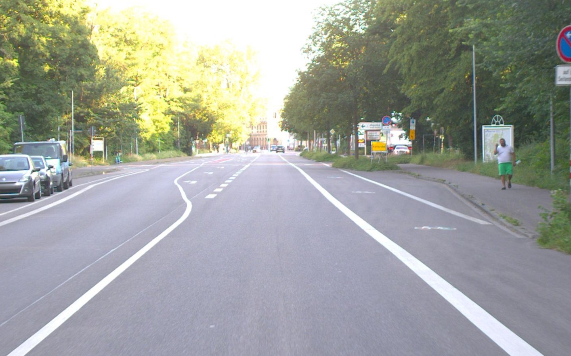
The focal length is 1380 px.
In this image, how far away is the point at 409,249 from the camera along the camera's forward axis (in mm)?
21167

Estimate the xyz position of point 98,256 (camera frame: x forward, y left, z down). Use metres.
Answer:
(19.82, 2.67, 1.12)

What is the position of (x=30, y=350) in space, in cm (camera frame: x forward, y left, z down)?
(1041, 191, 129)

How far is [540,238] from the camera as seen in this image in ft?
79.4

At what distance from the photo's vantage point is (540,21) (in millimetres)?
36168

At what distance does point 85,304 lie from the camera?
1342cm

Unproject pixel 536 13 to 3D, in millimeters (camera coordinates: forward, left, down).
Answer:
(41258, -7501, -4888)

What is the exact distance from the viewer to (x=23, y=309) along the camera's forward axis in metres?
13.3

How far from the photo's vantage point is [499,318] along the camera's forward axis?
41.6ft

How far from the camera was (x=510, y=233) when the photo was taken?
25949 millimetres

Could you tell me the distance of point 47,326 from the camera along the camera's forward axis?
1186 centimetres

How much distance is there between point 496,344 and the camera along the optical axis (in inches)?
435
